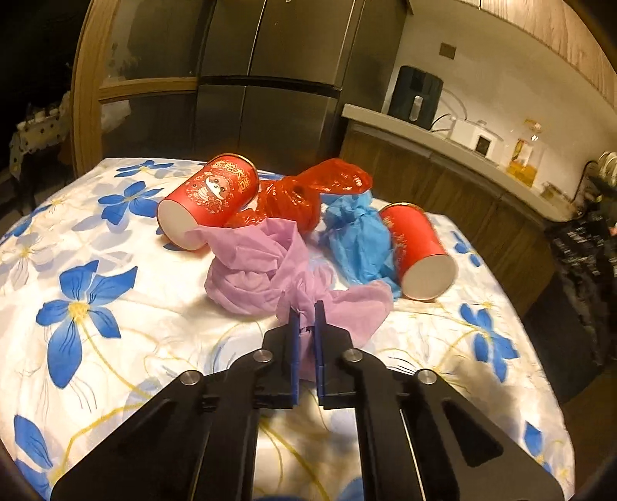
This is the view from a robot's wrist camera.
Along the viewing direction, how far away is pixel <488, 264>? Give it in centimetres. 71cm
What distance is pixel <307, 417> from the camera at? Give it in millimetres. 106mm
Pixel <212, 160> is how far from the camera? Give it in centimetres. 21cm
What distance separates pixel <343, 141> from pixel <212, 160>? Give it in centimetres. 70cm
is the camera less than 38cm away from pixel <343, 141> No
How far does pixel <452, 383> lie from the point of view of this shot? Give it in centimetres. 13cm
